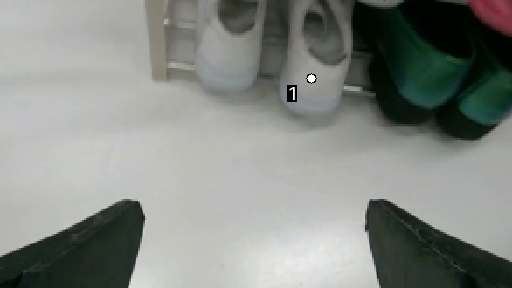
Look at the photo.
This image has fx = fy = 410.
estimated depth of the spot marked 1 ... 41.0cm
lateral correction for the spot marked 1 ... right: 4.8cm
